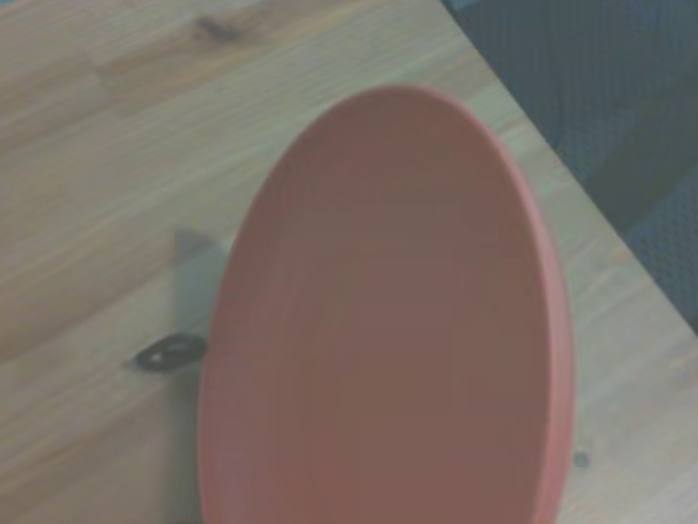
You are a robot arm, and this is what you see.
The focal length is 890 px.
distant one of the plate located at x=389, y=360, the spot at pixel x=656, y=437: the spot at pixel x=656, y=437
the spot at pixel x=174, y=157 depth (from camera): 432 mm
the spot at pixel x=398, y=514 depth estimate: 297 mm
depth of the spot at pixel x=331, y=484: 332 mm
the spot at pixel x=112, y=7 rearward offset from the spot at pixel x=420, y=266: 156 mm
